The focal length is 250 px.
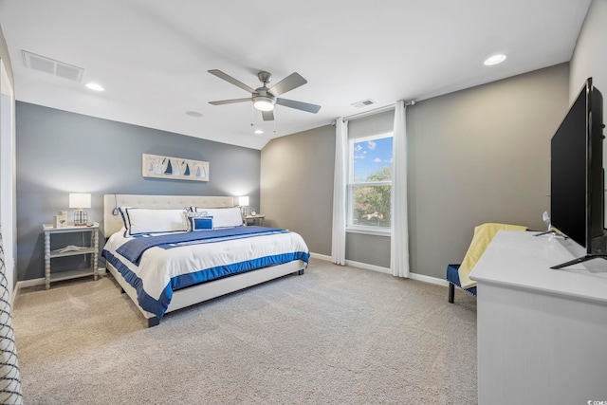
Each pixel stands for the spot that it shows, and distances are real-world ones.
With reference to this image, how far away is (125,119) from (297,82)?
3.27 meters

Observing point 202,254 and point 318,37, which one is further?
point 202,254

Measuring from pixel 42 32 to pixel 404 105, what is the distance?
3.98 m

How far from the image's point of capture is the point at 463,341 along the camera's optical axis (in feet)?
6.66

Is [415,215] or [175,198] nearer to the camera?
[415,215]

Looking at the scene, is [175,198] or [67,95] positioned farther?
[175,198]

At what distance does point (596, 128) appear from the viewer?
114 cm

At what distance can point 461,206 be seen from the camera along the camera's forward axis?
125 inches

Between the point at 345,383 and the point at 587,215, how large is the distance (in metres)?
1.55

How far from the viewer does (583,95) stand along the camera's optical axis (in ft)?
3.59

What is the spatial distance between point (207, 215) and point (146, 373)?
284 cm

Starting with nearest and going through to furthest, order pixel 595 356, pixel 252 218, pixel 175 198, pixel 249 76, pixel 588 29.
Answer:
1. pixel 595 356
2. pixel 588 29
3. pixel 249 76
4. pixel 175 198
5. pixel 252 218

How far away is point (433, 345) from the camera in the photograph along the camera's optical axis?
1994 mm

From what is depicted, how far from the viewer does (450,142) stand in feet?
10.7

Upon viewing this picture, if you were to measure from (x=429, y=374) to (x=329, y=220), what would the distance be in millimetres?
3104

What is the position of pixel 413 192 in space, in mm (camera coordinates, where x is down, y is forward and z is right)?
(-153, 3596, 1608)

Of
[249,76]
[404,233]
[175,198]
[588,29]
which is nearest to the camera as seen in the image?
[588,29]

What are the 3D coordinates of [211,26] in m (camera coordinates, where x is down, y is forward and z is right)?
(-1.47, 2.05, -0.77)

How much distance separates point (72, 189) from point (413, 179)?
5.01 metres

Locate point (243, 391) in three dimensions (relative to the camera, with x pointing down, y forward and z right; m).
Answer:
(1.18, 1.53, -0.38)

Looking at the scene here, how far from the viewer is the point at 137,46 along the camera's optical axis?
2.29 metres

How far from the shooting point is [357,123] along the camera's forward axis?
4.27 meters

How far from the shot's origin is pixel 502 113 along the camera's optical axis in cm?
289
